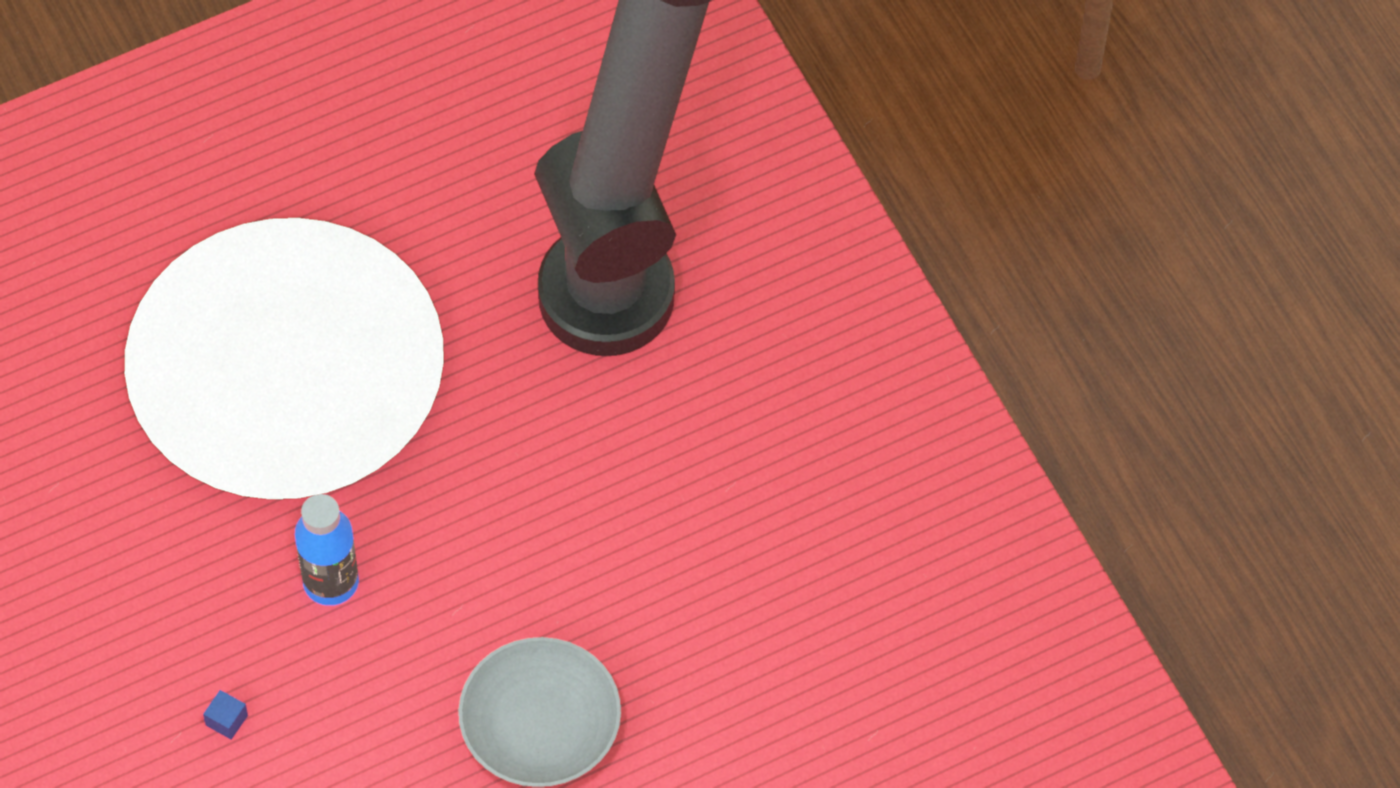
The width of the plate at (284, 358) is 0.27 meters.
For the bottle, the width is 0.05 meters.
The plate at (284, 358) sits 3.62 meters from the camera.
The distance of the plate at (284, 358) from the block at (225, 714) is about 0.34 meters.
